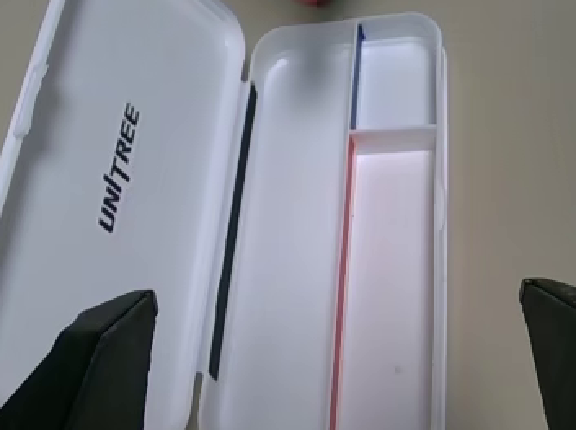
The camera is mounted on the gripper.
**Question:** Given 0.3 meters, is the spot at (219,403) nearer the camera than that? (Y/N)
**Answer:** Y

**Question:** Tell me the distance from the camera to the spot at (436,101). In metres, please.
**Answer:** 0.274

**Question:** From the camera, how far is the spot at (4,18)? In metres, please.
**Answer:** 0.382

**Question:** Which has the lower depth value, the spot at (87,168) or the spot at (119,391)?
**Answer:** spot at (119,391)

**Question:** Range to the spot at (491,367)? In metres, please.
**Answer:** 0.222

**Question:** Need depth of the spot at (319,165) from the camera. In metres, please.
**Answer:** 0.277

